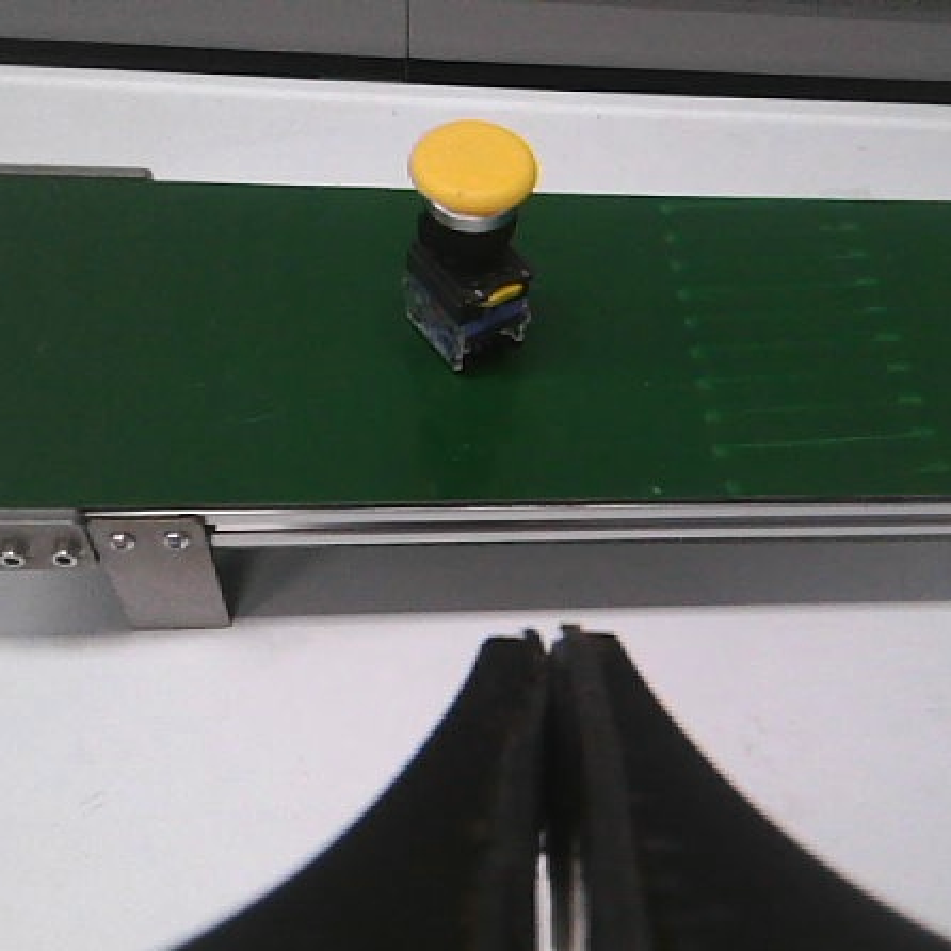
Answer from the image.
**Question:** The yellow button at (468, 165) — how wide is it in reality?
**Answer:** I'd put it at 3.6 cm.

**Question:** What's the camera's distance to the yellow button at (468, 165)?
**Answer:** Around 31.0 cm.

